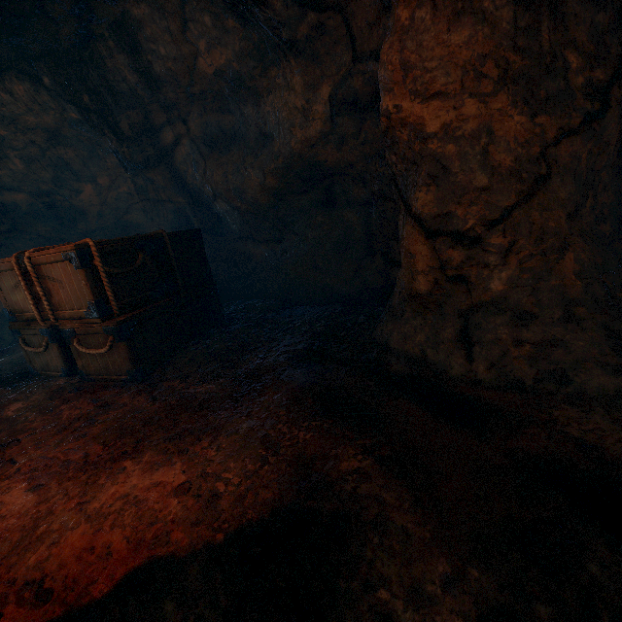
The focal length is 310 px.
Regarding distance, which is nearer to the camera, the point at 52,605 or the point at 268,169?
the point at 52,605

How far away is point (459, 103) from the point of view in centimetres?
243

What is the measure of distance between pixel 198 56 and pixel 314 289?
4.42m

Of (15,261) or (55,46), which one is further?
(55,46)

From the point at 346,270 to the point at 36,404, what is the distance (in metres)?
4.67

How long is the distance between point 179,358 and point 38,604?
2.85 metres

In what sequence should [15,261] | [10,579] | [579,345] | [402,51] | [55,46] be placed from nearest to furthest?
1. [10,579]
2. [579,345]
3. [402,51]
4. [15,261]
5. [55,46]

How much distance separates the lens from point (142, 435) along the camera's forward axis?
272 centimetres

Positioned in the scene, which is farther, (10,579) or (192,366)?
(192,366)

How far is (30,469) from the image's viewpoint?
253 cm

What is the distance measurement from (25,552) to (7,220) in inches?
342

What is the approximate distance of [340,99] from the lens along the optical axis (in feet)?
14.8

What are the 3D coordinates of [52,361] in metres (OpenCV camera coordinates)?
(-3.62, 0.70, 4.36)

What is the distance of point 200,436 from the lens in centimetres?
257

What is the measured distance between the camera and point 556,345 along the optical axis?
92.0 inches

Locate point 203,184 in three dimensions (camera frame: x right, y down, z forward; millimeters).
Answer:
(-2460, -2906, 7125)

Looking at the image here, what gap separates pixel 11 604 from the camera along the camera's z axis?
5.07 feet

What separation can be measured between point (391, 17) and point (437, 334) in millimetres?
2836

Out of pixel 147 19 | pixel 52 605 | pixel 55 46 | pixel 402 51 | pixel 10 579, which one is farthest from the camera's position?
pixel 55 46

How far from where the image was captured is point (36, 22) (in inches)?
190

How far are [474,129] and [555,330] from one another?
168 cm

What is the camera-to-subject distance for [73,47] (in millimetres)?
5461

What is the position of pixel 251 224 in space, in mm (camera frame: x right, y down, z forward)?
(-1333, -1940, 6938)
